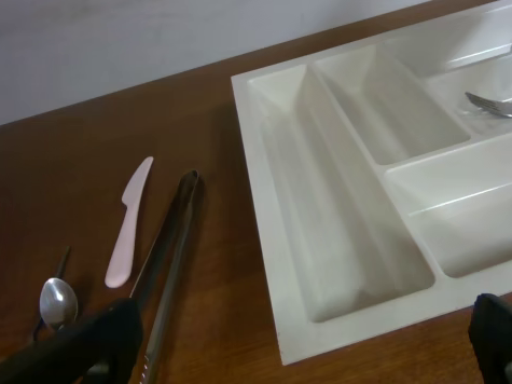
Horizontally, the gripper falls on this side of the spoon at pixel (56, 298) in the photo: right
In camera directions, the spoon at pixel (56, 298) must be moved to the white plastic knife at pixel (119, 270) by 30 millimeters to the right, 14 millimeters up and 32 millimeters forward.
